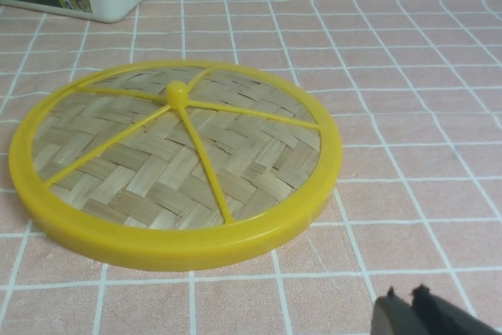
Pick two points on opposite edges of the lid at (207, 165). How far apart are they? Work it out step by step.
True size ≈ 21.1 cm
Edges: (10, 165), (339, 165)
Apparent size = 339 - 10 = 329 px
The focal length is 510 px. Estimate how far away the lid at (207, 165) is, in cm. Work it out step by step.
Distance = focal length * true size / apparent size = 510 * 21.1 / 329 = 32.7 cm
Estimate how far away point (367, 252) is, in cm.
30.0
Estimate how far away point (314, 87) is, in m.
0.446
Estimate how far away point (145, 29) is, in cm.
53.8
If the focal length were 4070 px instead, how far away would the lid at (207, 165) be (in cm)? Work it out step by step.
Distance = focal length * true size / apparent size = 4070 * 21.1 / 329 = 261.0 cm
